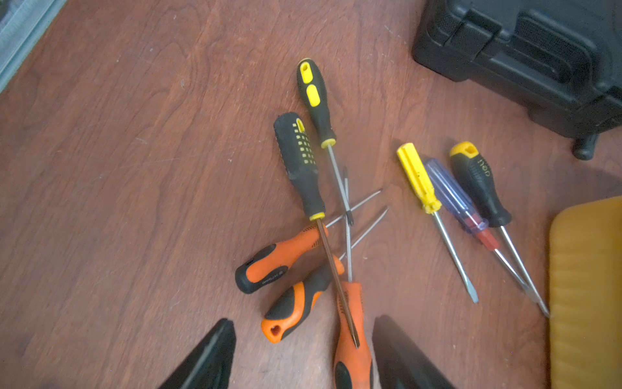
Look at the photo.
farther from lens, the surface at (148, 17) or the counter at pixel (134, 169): the surface at (148, 17)
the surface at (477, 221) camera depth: 0.212 metres
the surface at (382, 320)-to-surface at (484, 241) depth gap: 0.128 metres
